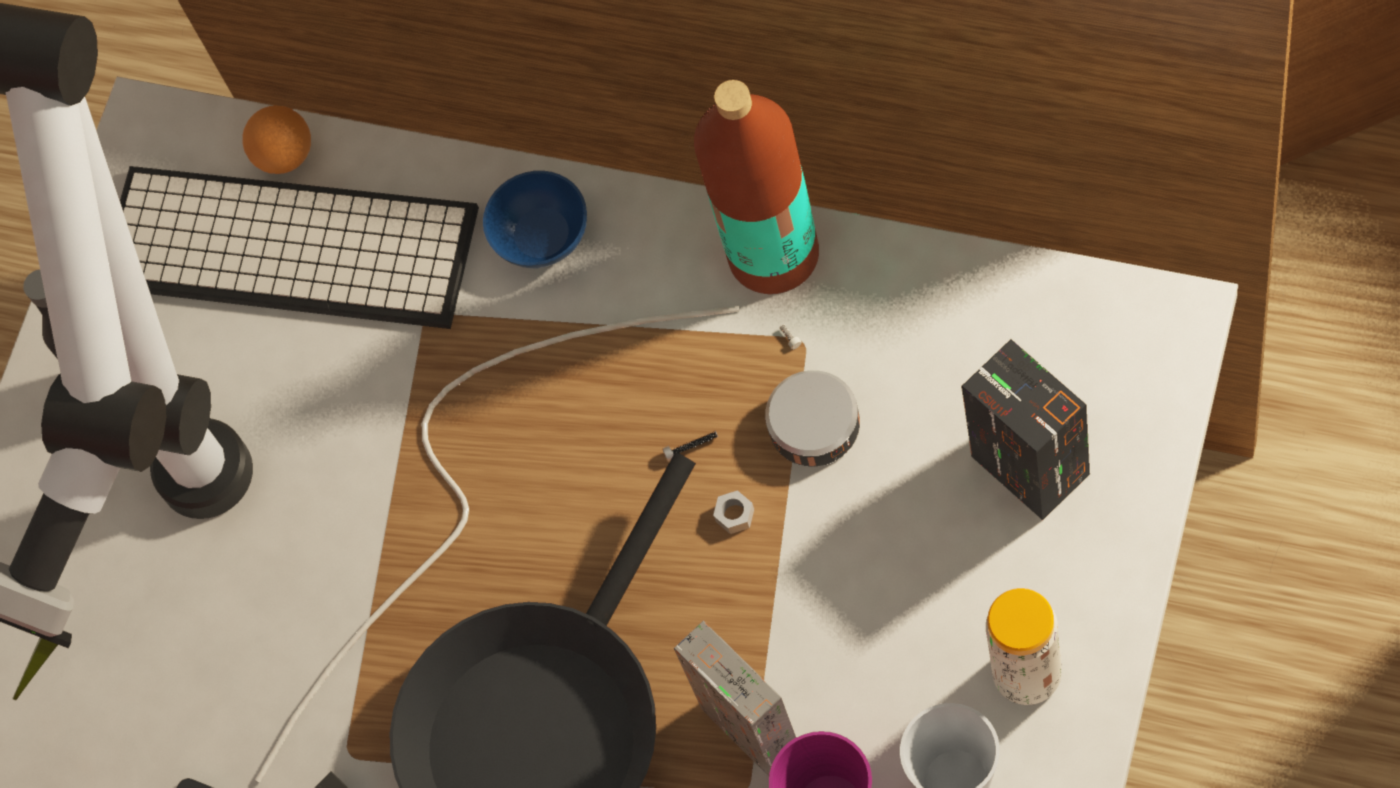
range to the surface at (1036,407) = 261 cm.
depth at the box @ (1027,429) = 260 cm.
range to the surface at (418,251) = 292 cm.
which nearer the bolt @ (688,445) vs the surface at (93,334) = The surface at (93,334).
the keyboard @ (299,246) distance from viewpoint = 294 cm.
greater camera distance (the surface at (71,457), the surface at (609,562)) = The surface at (609,562).
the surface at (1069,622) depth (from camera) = 270 cm.
